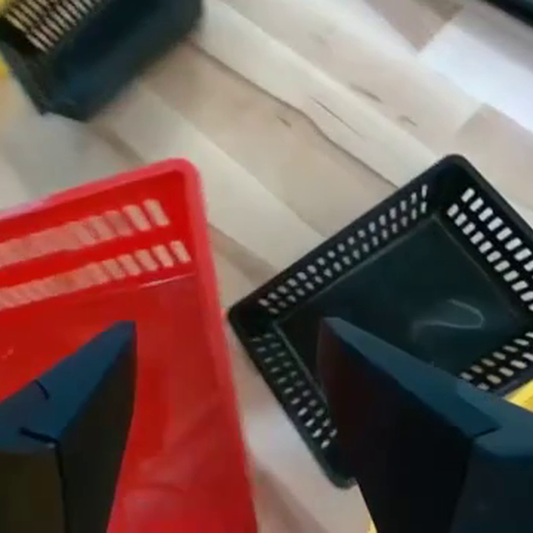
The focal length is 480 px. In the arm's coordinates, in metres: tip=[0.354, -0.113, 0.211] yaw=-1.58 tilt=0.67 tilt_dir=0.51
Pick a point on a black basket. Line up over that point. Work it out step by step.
Black basket: pixel (422, 308)
Going straight down, the gripper lands at: (337, 362)
Offset right in the image ≈ 0.053 m
Offset up in the image ≈ 0.032 m
Image right, in the arm's axes = (cos(yaw), sin(yaw)) = (cos(-1.58), sin(-1.58)) = (-0.009, -1.000)
Image up, in the arm's axes = (-sin(yaw), cos(yaw)) = (1.000, -0.009)
Move = offset right × image right + offset up × image up = 0.053 × (-0.009, -1.000) + 0.032 × (1.000, -0.009) = (0.032, -0.053) m
Goal = tip + move = (0.354, -0.113) + (0.032, -0.053) = (0.386, -0.166) m
Length of the move = √(0.032² + (-0.053)²) = 0.062 m
Already lined up (within 0.02 m)? 0.062 ≥ 0.02, so no
